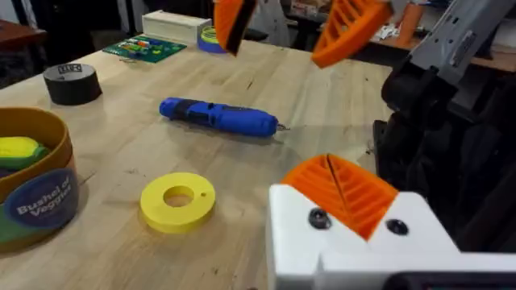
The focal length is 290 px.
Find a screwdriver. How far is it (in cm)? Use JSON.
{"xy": [218, 118], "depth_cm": 48.9}
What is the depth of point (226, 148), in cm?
47.2
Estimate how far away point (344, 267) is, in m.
0.080
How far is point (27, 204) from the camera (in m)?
0.269
